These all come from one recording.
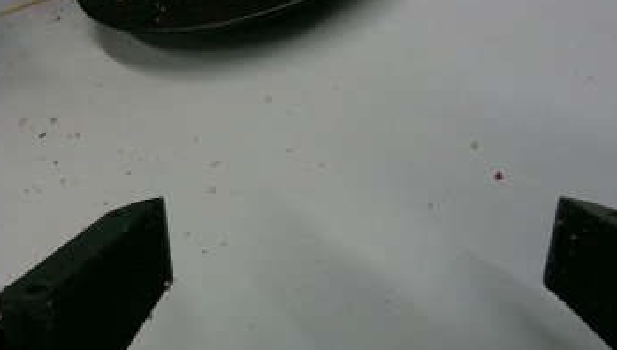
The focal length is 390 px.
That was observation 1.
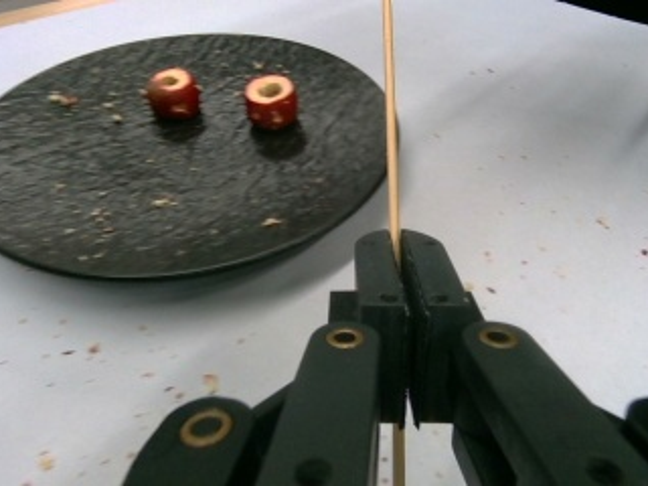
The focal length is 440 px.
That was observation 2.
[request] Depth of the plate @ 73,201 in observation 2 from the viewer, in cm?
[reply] around 19.8 cm
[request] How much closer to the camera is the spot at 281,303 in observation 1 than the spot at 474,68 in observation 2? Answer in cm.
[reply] 19.8 cm
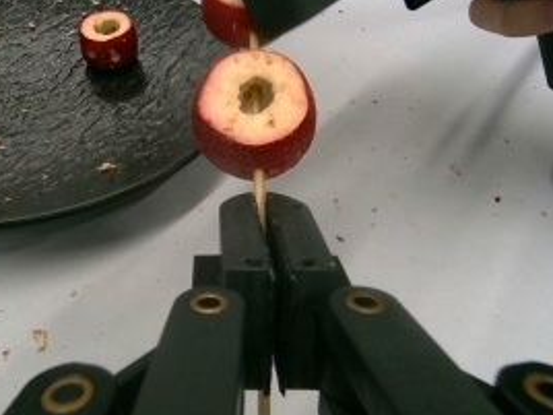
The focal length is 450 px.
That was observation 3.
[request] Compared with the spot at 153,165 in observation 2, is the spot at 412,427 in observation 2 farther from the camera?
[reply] no
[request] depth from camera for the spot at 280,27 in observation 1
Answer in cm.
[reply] around 21.0 cm
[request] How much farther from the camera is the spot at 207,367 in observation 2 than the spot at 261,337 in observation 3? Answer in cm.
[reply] 8.0 cm
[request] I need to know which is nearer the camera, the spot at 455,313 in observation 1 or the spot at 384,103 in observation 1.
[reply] the spot at 455,313 in observation 1
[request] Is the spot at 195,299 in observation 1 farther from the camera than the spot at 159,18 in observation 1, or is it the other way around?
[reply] the spot at 159,18 in observation 1
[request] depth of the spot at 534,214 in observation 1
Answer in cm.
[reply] around 12.2 cm
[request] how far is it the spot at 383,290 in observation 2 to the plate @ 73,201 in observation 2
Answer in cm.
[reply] around 16.9 cm
